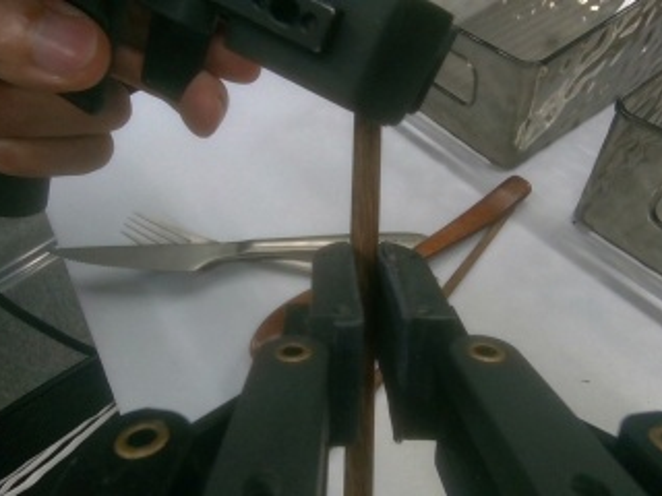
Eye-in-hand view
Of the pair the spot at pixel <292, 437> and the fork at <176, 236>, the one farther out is the fork at <176, 236>.
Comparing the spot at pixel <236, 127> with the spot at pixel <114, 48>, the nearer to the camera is the spot at pixel <114, 48>.
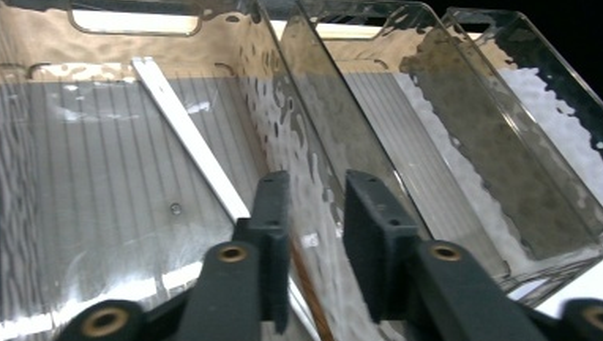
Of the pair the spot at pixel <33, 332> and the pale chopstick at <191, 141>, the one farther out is the pale chopstick at <191, 141>.
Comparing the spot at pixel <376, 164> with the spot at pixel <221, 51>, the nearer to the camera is the spot at pixel <376, 164>.
